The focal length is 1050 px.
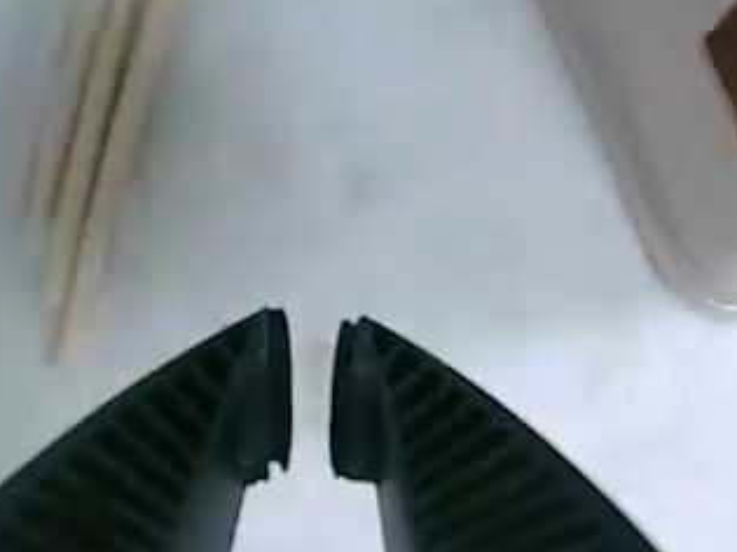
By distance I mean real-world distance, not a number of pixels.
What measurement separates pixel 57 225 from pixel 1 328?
0.024 meters

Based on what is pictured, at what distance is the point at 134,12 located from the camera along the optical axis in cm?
22.7

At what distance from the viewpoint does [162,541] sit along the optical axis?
9.6 cm

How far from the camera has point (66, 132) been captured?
0.734 feet

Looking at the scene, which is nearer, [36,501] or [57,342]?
[36,501]

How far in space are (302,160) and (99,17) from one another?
55 millimetres

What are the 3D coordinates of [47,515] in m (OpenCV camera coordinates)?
(-0.030, 0.022, 0.099)

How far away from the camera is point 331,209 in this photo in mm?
223

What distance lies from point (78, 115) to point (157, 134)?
18 millimetres

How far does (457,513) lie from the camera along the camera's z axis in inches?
4.00

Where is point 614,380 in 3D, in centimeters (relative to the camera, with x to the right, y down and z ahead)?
(5.0, 2.1, 21.8)

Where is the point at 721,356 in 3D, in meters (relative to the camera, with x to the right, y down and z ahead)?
(0.073, 0.016, 0.219)

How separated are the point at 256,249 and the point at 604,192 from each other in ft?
0.247

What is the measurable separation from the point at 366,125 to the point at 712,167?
7.4 centimetres

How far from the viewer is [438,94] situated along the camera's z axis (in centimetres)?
22.8

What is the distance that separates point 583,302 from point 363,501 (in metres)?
0.061

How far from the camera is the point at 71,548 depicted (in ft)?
0.311

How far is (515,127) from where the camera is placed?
227 mm

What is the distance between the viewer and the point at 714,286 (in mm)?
213

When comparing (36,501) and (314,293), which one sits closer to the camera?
(36,501)
